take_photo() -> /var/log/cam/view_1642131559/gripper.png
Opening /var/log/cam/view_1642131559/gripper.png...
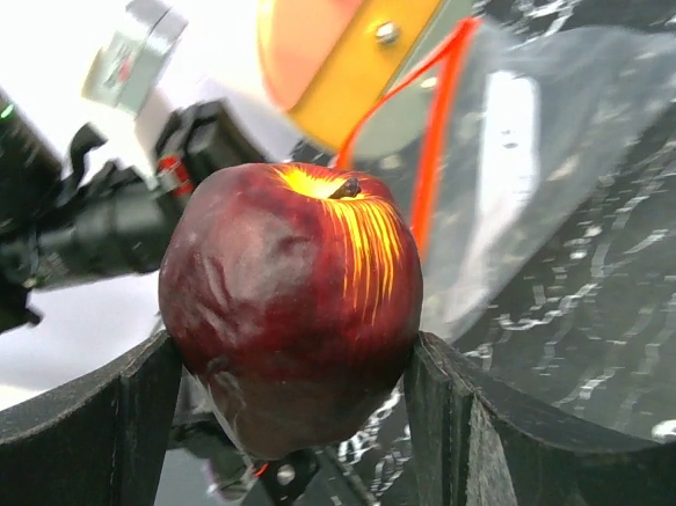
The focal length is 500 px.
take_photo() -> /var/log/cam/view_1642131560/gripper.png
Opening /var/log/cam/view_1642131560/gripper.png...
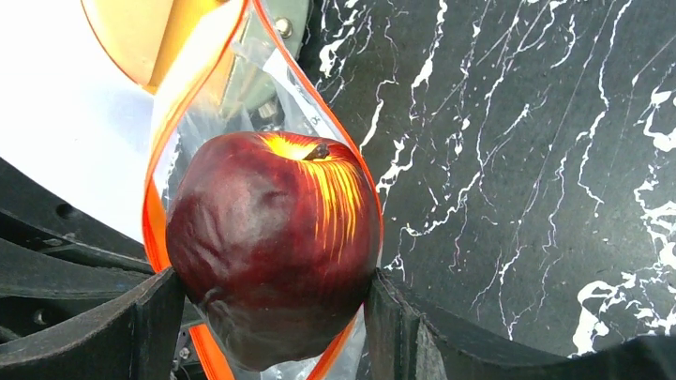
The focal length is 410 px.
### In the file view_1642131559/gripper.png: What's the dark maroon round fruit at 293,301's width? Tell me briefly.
It measures about 65 millimeters.

